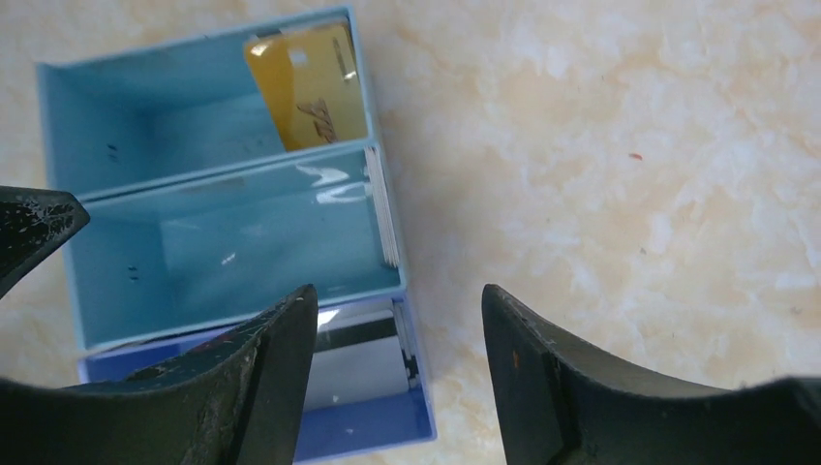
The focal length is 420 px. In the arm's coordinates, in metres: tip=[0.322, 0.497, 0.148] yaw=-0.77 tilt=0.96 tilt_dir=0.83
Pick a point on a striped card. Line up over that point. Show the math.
Striped card: pixel (362, 356)
Where the gripper would land: (406, 288)
Gap right in the picture ≈ -0.031 m
Gap up in the picture ≈ -0.047 m
Picture right, in the arm's axes = (cos(yaw), sin(yaw)) = (cos(-0.77), sin(-0.77)) = (0.718, -0.696)
Picture up, in the arm's axes = (-sin(yaw), cos(yaw)) = (0.696, 0.718)
Move = gap right × picture right + gap up × picture up = -0.031 × (0.718, -0.696) + (-0.047) × (0.696, 0.718) = (-0.055, -0.012) m
Goal = tip + move = (0.322, 0.497) + (-0.055, -0.012) = (0.267, 0.485) m
Distance to move = √((-0.055)² + (-0.012)²) = 0.056 m
Already lined up (within 0.02 m)? 0.056 ≥ 0.02, so no
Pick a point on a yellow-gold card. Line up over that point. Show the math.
Yellow-gold card: pixel (311, 85)
Where the gripper would land: (406, 288)
Gap right in the picture ≈ -0.053 m
Gap up in the picture ≈ 0.110 m
Picture right, in the arm's axes = (cos(yaw), sin(yaw)) = (cos(-0.77), sin(-0.77)) = (0.718, -0.696)
Picture up, in the arm's axes = (-sin(yaw), cos(yaw)) = (0.696, 0.718)
Move = gap right × picture right + gap up × picture up = -0.053 × (0.718, -0.696) + 0.110 × (0.696, 0.718) = (0.039, 0.116) m
Goal = tip + move = (0.322, 0.497) + (0.039, 0.116) = (0.361, 0.613) m
Distance to move = √(0.039² + 0.116²) = 0.122 m
Already lined up (within 0.02 m)? 0.122 ≥ 0.02, so no
